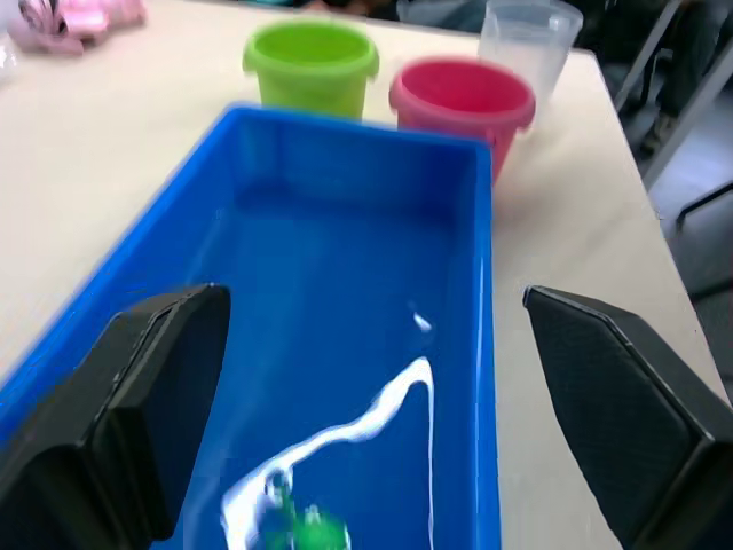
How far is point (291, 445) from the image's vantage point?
0.22 metres

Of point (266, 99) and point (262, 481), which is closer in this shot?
point (262, 481)

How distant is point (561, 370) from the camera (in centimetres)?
8.5

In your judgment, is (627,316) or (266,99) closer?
(627,316)

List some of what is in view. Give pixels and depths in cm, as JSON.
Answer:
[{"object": "fish", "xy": [310, 528], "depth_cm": 19.4}]

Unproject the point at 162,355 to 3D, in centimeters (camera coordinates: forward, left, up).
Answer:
(6.3, 2.9, -1.2)

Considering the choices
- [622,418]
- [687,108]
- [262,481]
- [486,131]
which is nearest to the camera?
[622,418]

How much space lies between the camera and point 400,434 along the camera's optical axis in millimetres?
226

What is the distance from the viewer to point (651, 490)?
0.203 ft

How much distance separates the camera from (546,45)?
1.362ft

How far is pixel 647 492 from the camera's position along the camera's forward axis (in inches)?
2.46

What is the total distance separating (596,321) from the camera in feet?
0.24

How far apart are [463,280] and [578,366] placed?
174mm

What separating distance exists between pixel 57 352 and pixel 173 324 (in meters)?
0.15

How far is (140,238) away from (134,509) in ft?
0.65

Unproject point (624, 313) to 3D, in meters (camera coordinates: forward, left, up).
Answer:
(0.076, -0.044, -0.007)

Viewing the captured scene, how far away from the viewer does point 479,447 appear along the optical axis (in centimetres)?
16.9

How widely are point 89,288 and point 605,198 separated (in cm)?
41.0
